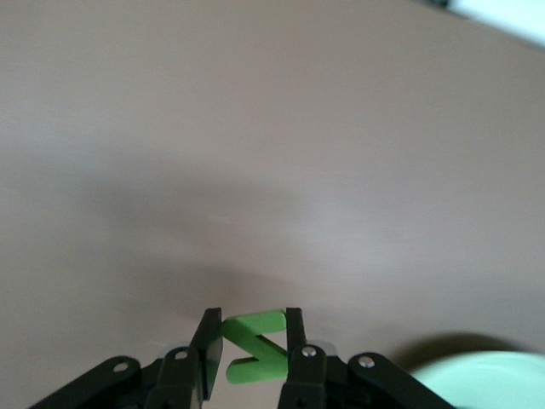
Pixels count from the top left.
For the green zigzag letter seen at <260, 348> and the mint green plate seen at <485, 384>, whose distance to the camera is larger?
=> The mint green plate.
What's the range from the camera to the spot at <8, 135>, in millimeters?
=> 219mm.
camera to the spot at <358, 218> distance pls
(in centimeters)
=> 22.4cm.
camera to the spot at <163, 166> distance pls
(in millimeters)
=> 221mm.
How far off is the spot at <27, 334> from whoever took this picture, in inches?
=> 8.4in.
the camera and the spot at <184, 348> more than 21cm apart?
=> No.
